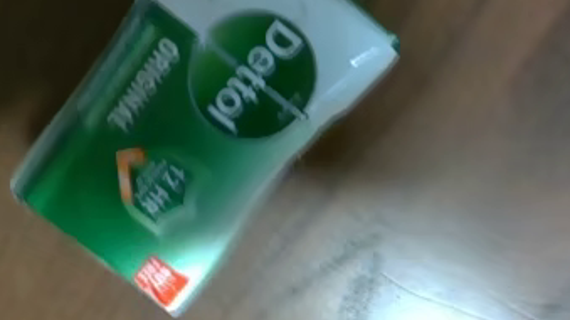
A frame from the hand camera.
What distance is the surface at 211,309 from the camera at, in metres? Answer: ~0.164 metres
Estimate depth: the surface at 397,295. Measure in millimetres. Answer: ~162 millimetres
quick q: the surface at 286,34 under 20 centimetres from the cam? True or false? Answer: true
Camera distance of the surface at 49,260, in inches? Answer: ~6.4 inches
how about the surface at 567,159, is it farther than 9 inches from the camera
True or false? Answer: false
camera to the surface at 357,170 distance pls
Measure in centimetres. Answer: ~15.6 centimetres
